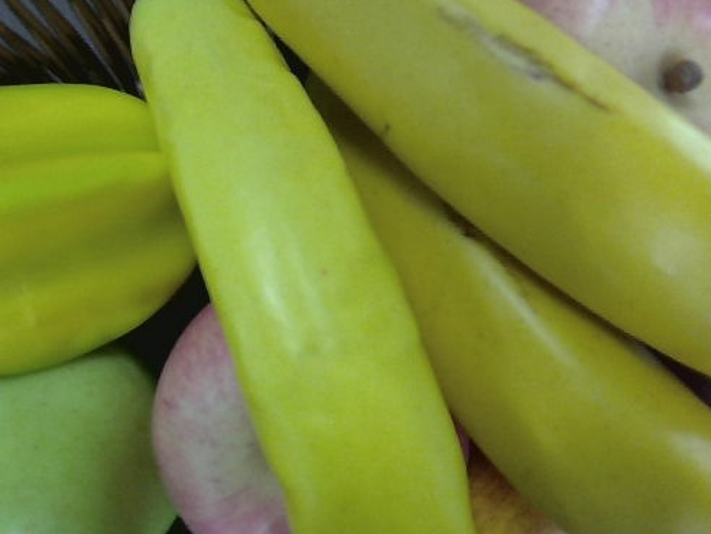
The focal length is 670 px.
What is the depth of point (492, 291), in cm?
14.1
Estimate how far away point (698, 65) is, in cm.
15.0
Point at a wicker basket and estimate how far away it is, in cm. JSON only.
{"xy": [41, 16], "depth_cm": 19.5}
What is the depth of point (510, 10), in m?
0.130
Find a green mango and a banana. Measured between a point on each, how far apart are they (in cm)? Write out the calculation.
Green mango: at (35, 486), depth ≈ 15.1 cm
Banana: at (571, 165), depth ≈ 12.2 cm
Gap across the image ≈ 13.1 cm
Depth gap = 15.1 - 12.2 = 2.9 cm
Total distance = √(gap across the image² + depth gap²) = √(13.1² + 2.9²) = 13.4 cm
